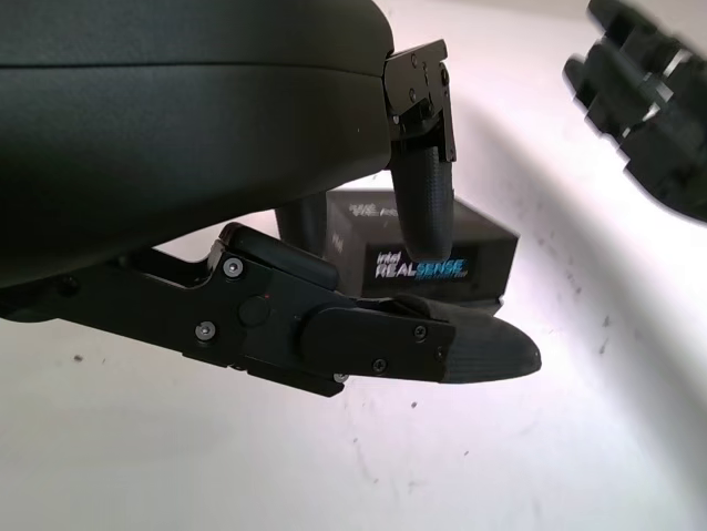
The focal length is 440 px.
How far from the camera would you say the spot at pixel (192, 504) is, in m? 0.189 m
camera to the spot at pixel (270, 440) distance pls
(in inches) 8.4 in
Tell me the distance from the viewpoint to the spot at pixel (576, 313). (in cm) 31.7 cm
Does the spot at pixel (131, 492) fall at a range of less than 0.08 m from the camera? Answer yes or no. no
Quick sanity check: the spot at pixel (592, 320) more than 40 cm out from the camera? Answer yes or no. no
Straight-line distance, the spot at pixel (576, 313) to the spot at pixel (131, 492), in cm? 29.7 cm
